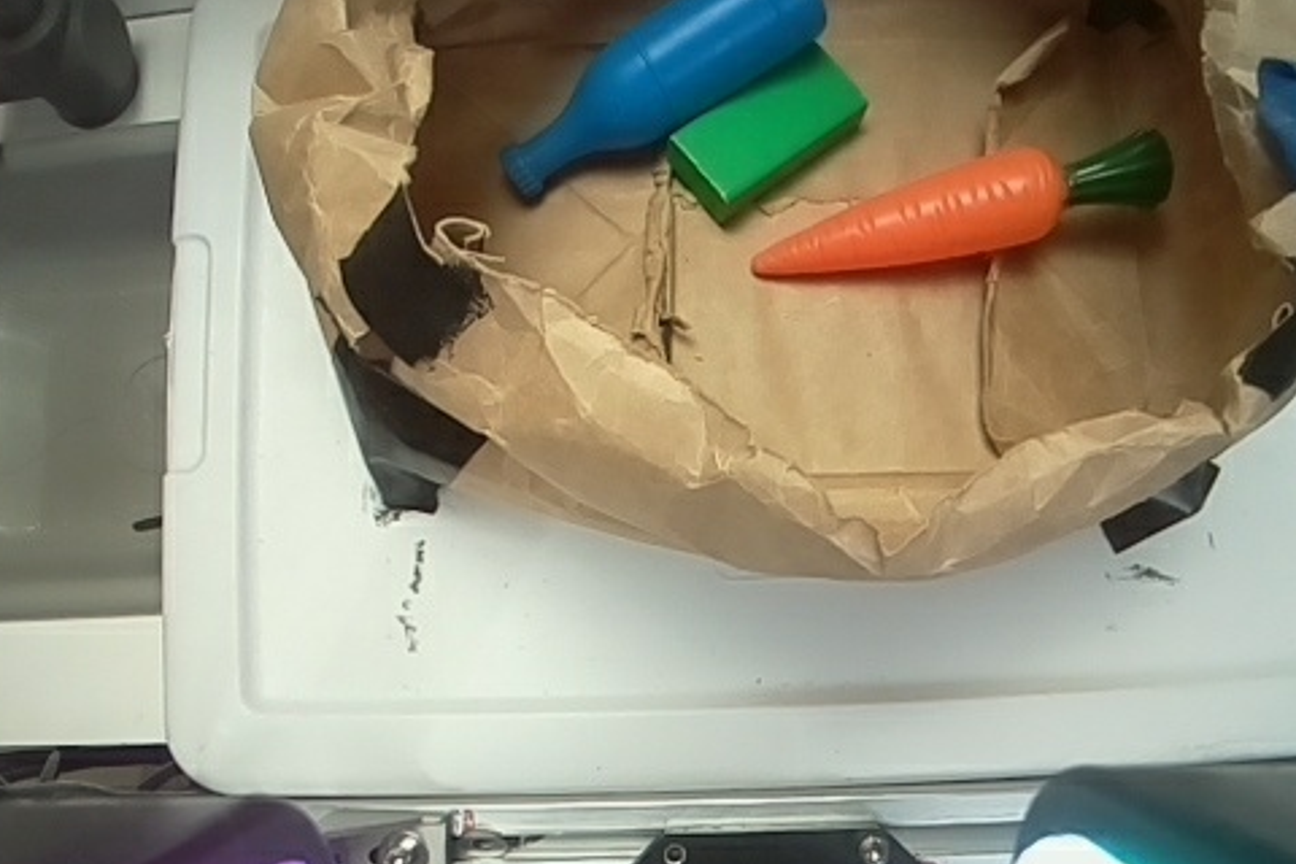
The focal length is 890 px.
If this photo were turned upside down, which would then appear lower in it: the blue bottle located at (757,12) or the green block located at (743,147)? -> The blue bottle
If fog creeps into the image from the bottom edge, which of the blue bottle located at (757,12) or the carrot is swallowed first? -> The carrot
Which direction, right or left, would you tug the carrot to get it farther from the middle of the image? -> Right
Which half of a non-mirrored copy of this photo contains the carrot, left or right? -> Right
